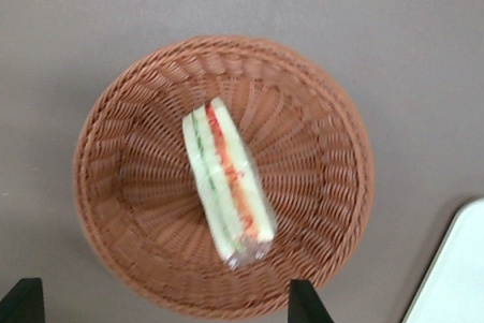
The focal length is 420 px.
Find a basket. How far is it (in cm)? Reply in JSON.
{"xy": [133, 210], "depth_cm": 46.0}
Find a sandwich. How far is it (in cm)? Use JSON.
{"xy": [228, 180], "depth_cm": 36.2}
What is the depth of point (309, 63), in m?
0.373
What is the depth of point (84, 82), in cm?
43.9
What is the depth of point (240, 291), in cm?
45.4
